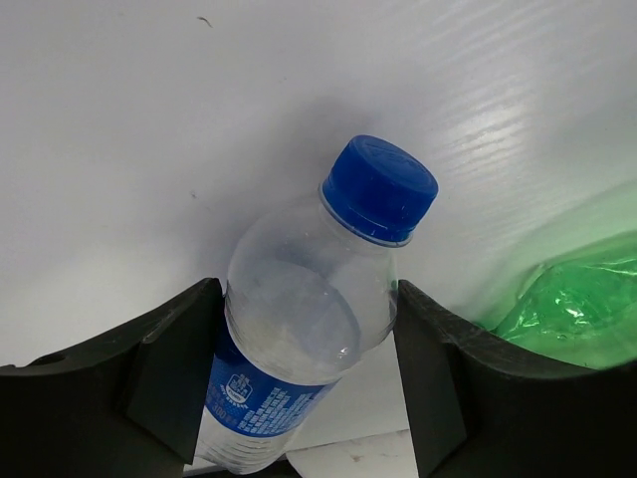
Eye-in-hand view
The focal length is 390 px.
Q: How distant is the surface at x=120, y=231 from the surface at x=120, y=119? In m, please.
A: 0.054
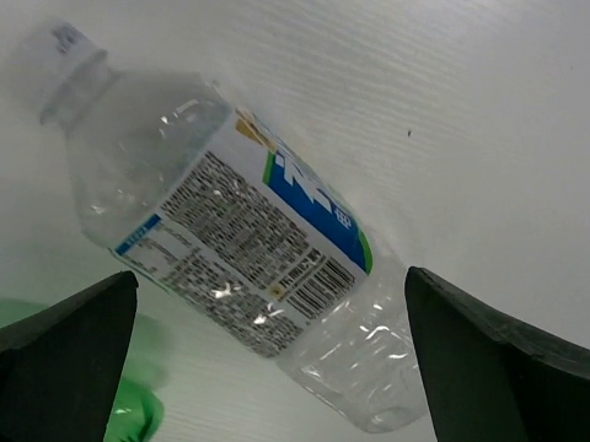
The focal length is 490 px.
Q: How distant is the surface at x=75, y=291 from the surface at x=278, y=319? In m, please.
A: 0.112
